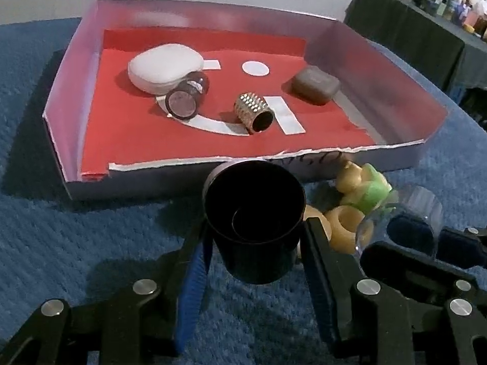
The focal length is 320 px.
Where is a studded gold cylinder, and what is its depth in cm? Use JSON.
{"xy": [252, 110], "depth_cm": 26.4}
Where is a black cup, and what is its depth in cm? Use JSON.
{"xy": [252, 200], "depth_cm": 13.3}
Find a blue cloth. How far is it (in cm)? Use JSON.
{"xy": [252, 348], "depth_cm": 13.8}
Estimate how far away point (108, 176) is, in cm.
15.8
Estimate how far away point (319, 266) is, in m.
0.092
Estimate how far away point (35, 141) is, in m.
0.205
